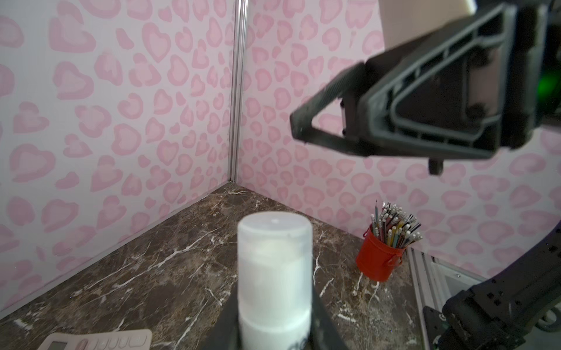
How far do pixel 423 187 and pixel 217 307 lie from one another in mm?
651

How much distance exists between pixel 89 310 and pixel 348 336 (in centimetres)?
51.1

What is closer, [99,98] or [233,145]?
[99,98]

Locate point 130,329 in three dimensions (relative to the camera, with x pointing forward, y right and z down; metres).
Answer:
(0.348, -0.274, 0.265)

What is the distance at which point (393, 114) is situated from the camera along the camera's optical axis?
0.09 m

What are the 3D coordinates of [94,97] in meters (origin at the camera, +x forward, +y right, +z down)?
(0.392, -0.386, -0.150)

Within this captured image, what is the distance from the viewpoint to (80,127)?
0.38 metres

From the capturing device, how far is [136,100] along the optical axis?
1.528ft

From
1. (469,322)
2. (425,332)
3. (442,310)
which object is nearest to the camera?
(469,322)

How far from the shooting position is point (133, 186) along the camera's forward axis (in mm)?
514

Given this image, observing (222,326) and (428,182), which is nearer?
(222,326)

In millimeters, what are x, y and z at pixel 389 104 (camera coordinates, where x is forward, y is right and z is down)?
(85, 46, -28)

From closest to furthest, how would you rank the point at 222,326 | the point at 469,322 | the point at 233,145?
1. the point at 222,326
2. the point at 469,322
3. the point at 233,145

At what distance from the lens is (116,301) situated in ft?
1.25

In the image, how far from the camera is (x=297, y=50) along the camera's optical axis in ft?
2.12

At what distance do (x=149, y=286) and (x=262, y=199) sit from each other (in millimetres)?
442

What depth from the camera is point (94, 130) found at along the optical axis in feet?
1.33

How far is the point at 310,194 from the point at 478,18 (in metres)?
0.71

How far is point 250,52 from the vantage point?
71.1 cm

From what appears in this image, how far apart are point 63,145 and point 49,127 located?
0.117 ft

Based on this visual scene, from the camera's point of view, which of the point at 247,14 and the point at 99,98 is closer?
the point at 99,98

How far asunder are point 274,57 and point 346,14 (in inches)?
9.59

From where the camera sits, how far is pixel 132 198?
0.52 metres
